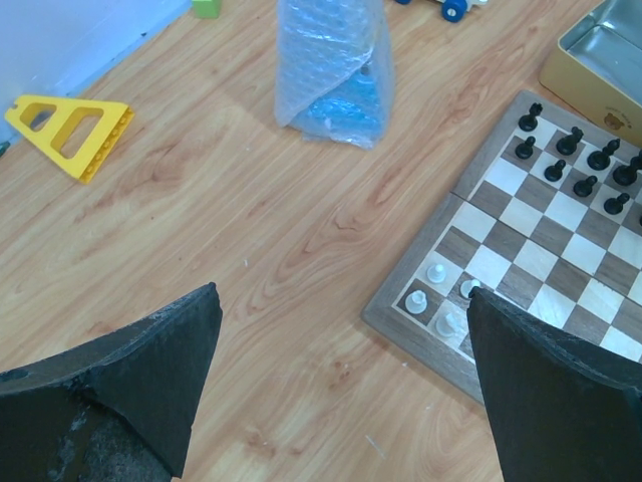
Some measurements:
the spot at [610, 461] camera depth (centimeters): 6.8
Euclidean the spot at [457, 196]–the spot at [354, 315] (centimeters): 14.5
far object the spot at [354, 315] vs the spot at [85, 223]: spot at [85, 223]
the spot at [143, 256] range from camera (centimeters): 43.3
direct distance the spot at [283, 303]–the spot at [600, 340] (centimeters): 27.1
